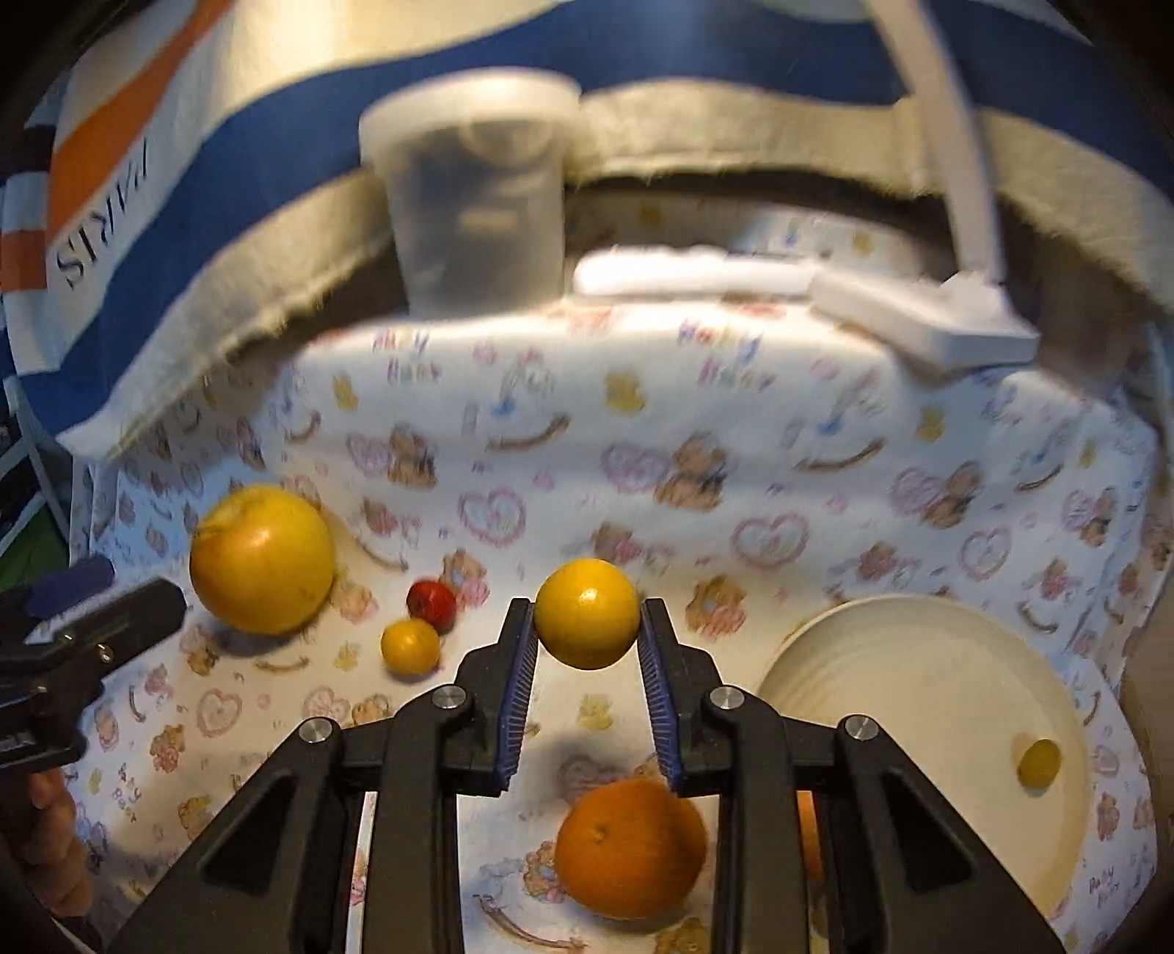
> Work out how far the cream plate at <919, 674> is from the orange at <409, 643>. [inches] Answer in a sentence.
The vector from the cream plate at <919, 674> to the orange at <409, 643> has a length of 9.6 inches.
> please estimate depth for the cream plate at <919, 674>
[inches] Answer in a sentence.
In this image, the depth of the cream plate at <919, 674> is roughly 6.4 inches.
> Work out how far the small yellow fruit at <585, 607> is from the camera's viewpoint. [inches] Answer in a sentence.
The small yellow fruit at <585, 607> lies at roughly 4.3 inches from the camera.
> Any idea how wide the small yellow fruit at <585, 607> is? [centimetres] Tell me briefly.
The small yellow fruit at <585, 607> is roughly 2.7 centimetres across.
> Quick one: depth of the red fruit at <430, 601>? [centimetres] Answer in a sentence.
Relative to the camera, the red fruit at <430, 601> sits at a depth of 20.8 centimetres.
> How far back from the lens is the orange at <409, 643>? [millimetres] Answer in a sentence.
The distance between the lens and the orange at <409, 643> is 185 millimetres.
